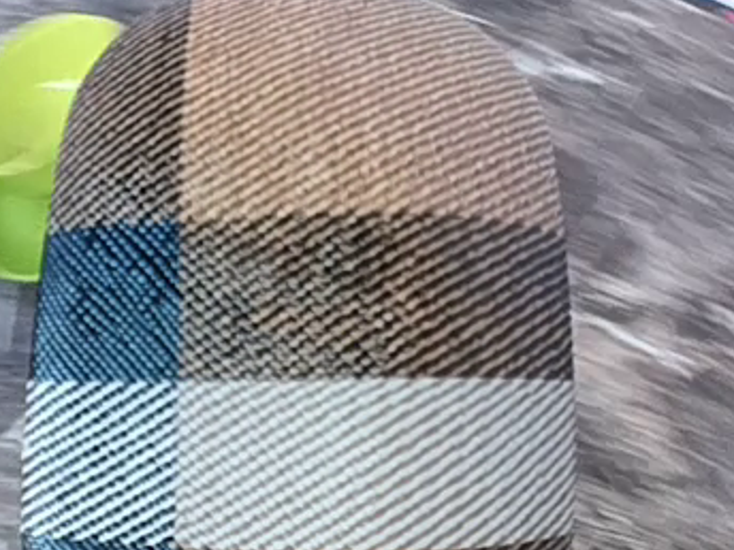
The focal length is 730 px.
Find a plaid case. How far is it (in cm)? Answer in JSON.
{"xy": [299, 446], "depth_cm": 6.6}
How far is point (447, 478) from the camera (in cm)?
6.6
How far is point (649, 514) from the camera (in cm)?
23.5
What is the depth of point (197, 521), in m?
0.07
